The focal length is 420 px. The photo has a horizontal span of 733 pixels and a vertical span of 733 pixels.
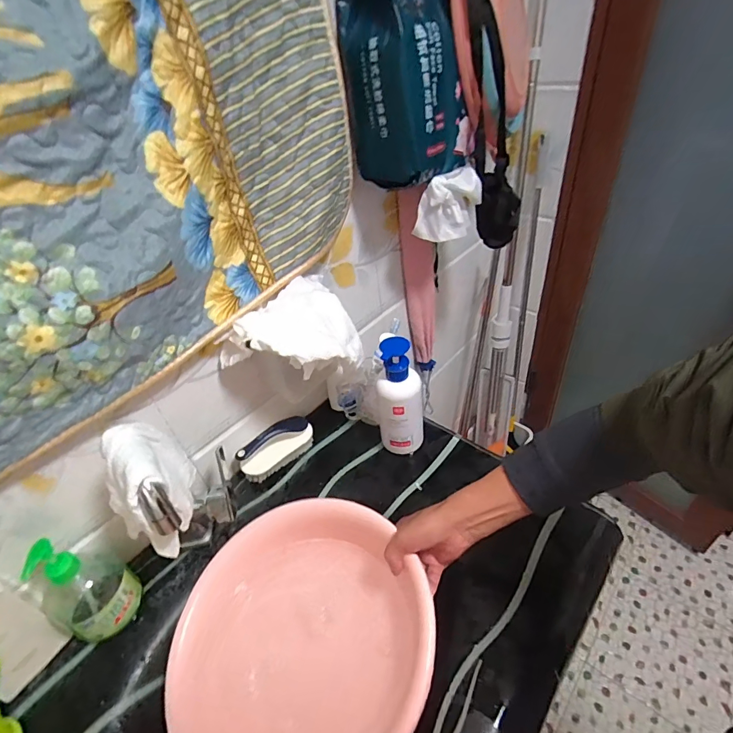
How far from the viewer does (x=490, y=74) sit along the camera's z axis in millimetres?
615

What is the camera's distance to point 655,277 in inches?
55.90

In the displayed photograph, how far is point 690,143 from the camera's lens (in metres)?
1.011

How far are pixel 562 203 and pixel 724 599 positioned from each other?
1.210 m

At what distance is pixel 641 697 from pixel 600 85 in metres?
1.430

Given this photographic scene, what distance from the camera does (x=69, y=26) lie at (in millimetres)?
334

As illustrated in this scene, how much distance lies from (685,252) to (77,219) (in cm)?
162.0

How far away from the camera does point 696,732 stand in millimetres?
980

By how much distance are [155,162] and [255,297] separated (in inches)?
7.78

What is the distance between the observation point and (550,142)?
106.0 centimetres

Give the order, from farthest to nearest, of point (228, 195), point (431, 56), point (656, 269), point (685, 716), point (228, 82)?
point (656, 269) > point (685, 716) > point (431, 56) > point (228, 195) > point (228, 82)

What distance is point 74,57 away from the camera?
13.47 inches

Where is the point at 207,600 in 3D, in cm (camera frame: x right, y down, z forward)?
(-22.5, 33.0, 59.1)

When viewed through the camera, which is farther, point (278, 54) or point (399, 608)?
point (399, 608)

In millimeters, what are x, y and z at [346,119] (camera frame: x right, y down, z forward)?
(-27, -335, 567)

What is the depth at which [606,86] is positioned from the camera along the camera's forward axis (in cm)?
86.0

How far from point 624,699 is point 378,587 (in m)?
0.949

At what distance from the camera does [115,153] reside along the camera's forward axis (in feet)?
1.311

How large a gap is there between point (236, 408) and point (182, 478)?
6.84 inches

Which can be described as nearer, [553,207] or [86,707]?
[86,707]

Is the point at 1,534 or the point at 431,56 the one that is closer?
the point at 1,534

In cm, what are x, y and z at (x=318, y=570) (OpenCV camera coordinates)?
(-7.0, 29.5, 60.5)

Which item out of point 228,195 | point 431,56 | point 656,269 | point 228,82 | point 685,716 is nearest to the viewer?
point 228,82
